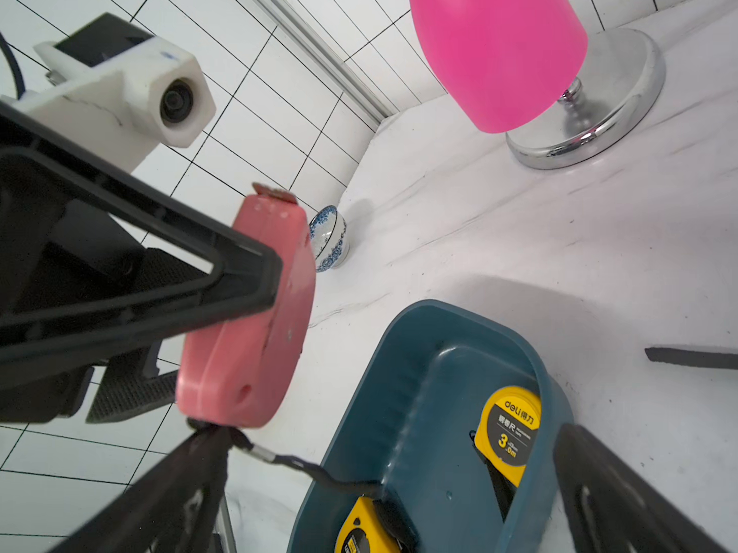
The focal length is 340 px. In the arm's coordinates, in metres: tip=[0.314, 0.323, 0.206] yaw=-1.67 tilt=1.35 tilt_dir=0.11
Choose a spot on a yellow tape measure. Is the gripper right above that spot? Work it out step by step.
Yellow tape measure: at (507, 429)
Where the gripper would land: (623, 538)
Gap right in the image ≈ -0.044 m
Gap up in the image ≈ 0.058 m
Image right, in the arm's axes = (cos(yaw), sin(yaw)) = (cos(-1.67), sin(-1.67)) = (-0.099, -0.995)
Image up, in the arm's axes = (-sin(yaw), cos(yaw)) = (0.995, -0.099)
Move = gap right × image right + gap up × image up = -0.044 × (-0.099, -0.995) + 0.058 × (0.995, -0.099) = (0.062, 0.038) m
New position = tip + move = (0.314, 0.323) + (0.062, 0.038) = (0.376, 0.361) m
Distance to move = √(0.062² + 0.038²) = 0.073 m
Lined up (within 0.02 m)? 0.073 ≥ 0.02, so no
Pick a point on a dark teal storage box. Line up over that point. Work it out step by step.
Dark teal storage box: at (447, 357)
Where the gripper would land: (623, 538)
Gap right in the image ≈ -0.096 m
Gap up in the image ≈ 0.135 m
Image right, in the arm's axes = (cos(yaw), sin(yaw)) = (cos(-1.67), sin(-1.67)) = (-0.099, -0.995)
Image up, in the arm's axes = (-sin(yaw), cos(yaw)) = (0.995, -0.099)
Move = gap right × image right + gap up × image up = -0.096 × (-0.099, -0.995) + 0.135 × (0.995, -0.099) = (0.144, 0.082) m
New position = tip + move = (0.314, 0.323) + (0.144, 0.082) = (0.458, 0.405) m
Distance to move = √(0.144² + 0.082²) = 0.166 m
Lined up to begin with (within 0.02 m)? 0.166 ≥ 0.02, so no
